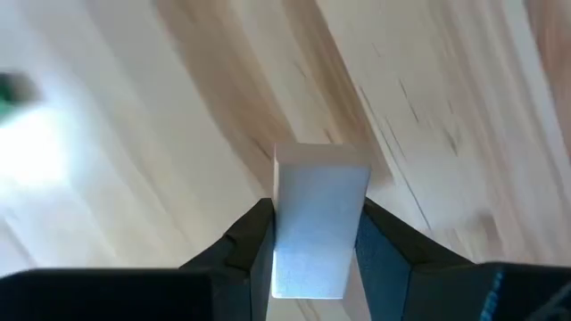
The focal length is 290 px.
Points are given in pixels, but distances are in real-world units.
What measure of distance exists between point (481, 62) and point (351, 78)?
67mm

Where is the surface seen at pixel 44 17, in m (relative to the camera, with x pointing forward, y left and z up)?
(0.189, 0.161, 0.097)

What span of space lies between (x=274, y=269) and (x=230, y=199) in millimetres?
105

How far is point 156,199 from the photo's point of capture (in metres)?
0.215

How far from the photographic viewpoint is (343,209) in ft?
0.309

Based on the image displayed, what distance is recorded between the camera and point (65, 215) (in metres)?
0.236

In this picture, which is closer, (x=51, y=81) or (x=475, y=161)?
(x=475, y=161)

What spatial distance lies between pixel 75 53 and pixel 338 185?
0.206 m

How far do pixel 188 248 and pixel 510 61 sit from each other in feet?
0.780

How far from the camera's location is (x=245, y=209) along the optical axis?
8.02 inches

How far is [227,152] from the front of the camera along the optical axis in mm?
193

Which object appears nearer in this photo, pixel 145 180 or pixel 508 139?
pixel 508 139

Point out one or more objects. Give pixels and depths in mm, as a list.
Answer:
- pale block (314, 226): 97 mm

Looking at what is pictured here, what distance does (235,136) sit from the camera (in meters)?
0.189

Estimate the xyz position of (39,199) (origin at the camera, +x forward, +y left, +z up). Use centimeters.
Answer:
(23.6, 20.5, -3.0)

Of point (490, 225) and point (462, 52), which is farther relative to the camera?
point (490, 225)

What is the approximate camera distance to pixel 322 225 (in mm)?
97

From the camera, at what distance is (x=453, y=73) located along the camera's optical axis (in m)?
0.155
